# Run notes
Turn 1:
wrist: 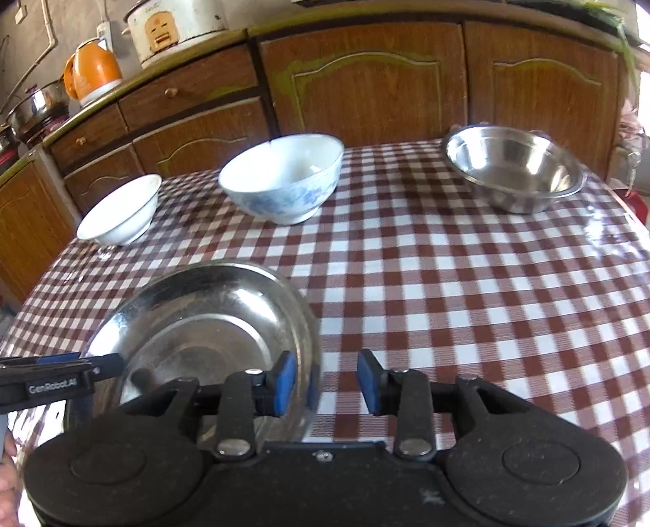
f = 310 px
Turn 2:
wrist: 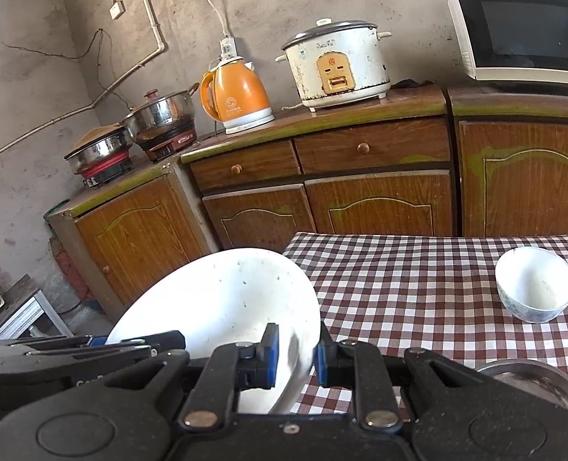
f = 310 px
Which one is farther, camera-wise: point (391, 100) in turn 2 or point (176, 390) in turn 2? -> It's point (391, 100) in turn 2.
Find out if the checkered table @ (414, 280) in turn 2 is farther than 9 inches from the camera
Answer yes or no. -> Yes.
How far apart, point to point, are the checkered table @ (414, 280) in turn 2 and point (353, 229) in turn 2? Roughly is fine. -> Approximately 13 inches.
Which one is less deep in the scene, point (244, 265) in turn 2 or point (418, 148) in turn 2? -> Pretty sure it's point (244, 265) in turn 2.
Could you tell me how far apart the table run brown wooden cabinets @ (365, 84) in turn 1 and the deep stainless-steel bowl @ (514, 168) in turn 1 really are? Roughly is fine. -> I'd say 13 inches.
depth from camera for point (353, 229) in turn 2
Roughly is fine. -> About 31 inches.
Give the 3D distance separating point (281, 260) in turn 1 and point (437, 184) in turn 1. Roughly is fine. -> I'd say 8 inches.
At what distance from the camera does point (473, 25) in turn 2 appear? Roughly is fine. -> It's about 18 inches away.
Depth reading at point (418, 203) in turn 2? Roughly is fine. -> I'd say 26 inches.
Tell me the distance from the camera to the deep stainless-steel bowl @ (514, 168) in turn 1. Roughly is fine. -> That's 12 inches.
